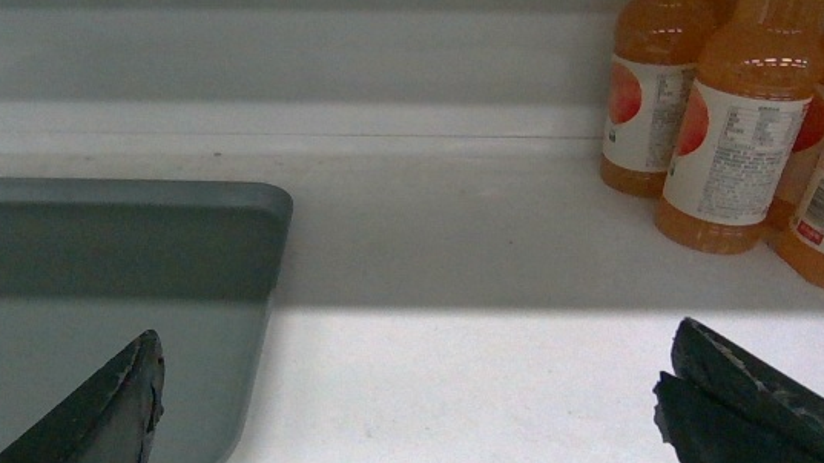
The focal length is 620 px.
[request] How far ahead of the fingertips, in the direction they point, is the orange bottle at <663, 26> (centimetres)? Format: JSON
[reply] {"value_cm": 33.5}
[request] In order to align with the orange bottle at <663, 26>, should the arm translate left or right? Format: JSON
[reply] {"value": "right"}
